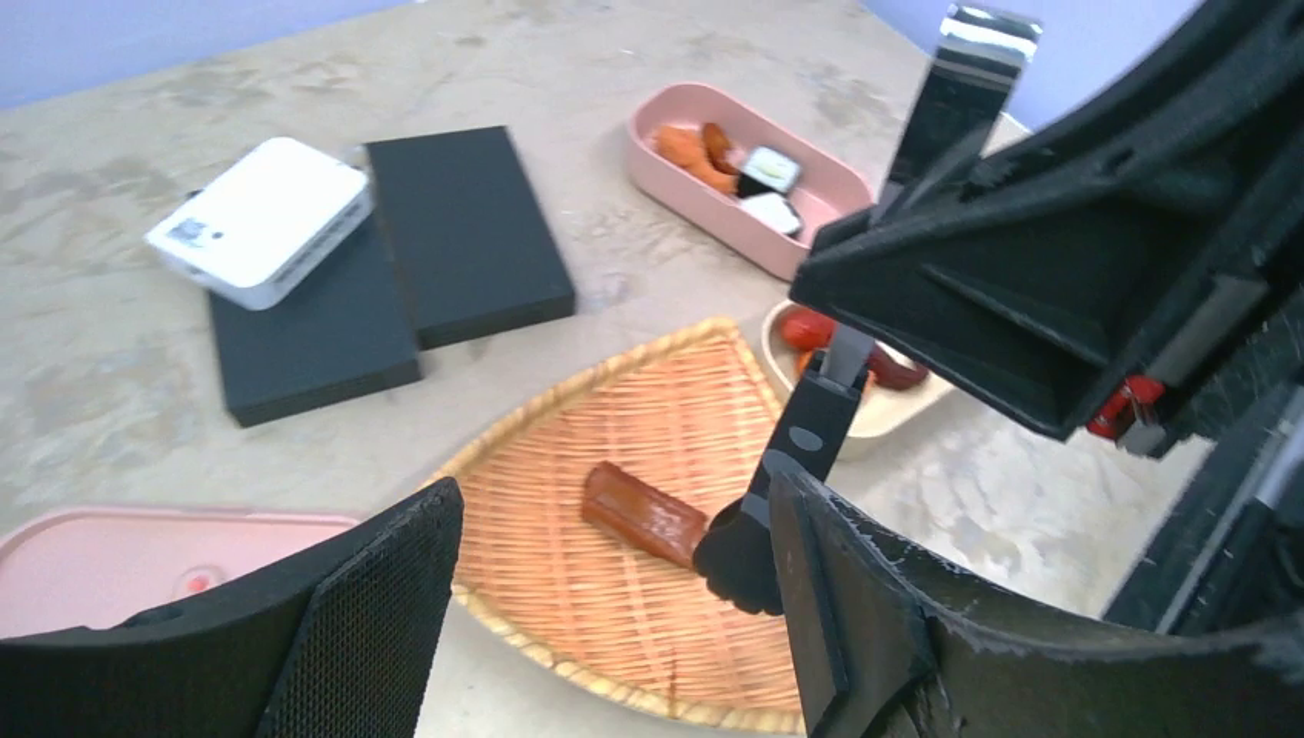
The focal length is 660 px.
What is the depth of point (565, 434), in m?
0.370
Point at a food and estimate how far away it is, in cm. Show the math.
Pixel: (645, 518)
Opposite edges: (629, 543), (658, 489)
Apparent size = sqrt((658 - 629)^2 + (543 - 489)^2) = 61 px
Actual size ≈ 3.3 cm
Depth = focal length * actual size / apparent size = 660 * 3.3 / 61 = 35.7 cm
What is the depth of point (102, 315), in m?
0.378
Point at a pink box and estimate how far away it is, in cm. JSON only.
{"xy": [831, 192], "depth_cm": 51.8}
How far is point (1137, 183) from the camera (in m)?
0.131
